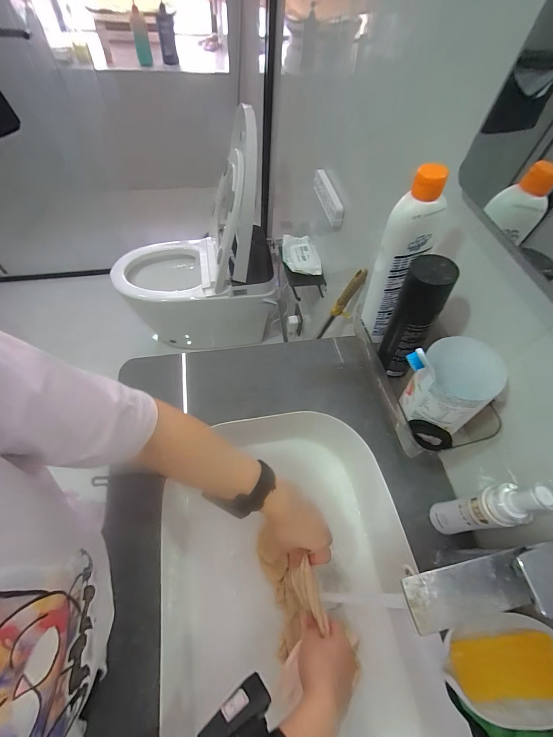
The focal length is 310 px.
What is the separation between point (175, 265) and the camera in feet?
4.749

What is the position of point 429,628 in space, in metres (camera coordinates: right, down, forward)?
(0.130, 0.221, 0.263)

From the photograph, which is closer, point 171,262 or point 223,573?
point 223,573

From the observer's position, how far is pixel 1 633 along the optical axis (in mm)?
181

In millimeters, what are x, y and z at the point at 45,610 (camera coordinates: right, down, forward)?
(-154, 161, 206)

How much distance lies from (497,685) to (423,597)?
0.153 m

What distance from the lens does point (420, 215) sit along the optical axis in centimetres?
33.3

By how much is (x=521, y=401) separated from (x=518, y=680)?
280 millimetres

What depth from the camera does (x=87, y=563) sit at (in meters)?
0.270

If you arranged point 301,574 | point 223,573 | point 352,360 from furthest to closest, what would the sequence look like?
point 352,360
point 223,573
point 301,574

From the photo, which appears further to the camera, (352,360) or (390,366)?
(352,360)

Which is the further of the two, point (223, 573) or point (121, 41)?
point (121, 41)

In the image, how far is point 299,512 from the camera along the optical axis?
39.3cm

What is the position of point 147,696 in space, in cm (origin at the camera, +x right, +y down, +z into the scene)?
(-13.8, 35.2, 33.2)

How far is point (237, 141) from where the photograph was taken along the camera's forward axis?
111.9 centimetres

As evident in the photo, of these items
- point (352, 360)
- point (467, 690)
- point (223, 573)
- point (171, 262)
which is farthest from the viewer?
point (171, 262)

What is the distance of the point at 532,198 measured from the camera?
0.347m

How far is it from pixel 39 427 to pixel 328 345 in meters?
0.464

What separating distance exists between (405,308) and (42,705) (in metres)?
0.459

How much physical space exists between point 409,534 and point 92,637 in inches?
15.29

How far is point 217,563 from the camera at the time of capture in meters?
0.494

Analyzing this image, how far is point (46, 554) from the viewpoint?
21.9cm

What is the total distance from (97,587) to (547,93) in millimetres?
2375
